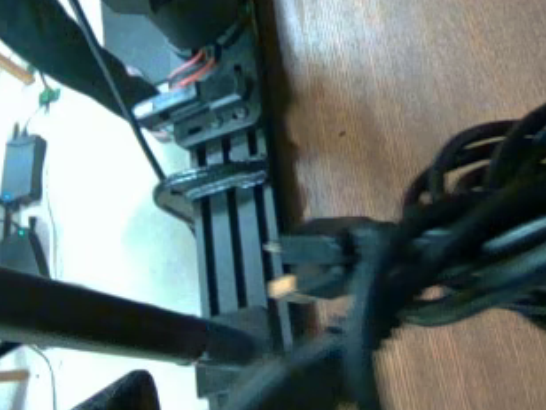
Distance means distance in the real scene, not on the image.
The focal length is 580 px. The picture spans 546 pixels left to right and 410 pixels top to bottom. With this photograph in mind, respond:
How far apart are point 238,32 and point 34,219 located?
4.683 ft

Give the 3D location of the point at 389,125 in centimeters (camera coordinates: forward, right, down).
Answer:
(38.9, 8.0, -5.5)

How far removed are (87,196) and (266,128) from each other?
1325mm

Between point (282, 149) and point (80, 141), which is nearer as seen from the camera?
point (282, 149)

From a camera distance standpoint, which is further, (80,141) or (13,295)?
(80,141)

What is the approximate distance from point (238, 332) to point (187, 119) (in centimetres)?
16.6

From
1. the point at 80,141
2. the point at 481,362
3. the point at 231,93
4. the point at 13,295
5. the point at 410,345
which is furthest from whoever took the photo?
the point at 80,141

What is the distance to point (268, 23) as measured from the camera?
467mm

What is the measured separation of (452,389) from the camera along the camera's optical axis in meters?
0.316

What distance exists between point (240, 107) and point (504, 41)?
0.619 feet

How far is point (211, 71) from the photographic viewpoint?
0.431m

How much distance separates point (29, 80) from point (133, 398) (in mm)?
2021

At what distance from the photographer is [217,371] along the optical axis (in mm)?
334

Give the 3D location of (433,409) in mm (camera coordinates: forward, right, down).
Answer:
(317, 91, 116)

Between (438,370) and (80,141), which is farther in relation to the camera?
(80,141)

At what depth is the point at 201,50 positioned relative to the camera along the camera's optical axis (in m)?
0.438

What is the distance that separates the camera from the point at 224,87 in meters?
0.412

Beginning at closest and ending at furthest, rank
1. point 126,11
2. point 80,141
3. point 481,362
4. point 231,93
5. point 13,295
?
point 13,295
point 481,362
point 126,11
point 231,93
point 80,141

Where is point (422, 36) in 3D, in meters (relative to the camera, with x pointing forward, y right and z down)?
(0.400, 0.107, -0.121)

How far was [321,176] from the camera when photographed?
39.8 centimetres

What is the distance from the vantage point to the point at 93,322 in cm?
24.7

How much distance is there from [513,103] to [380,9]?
0.131m

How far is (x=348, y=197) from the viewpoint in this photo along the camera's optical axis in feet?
1.260
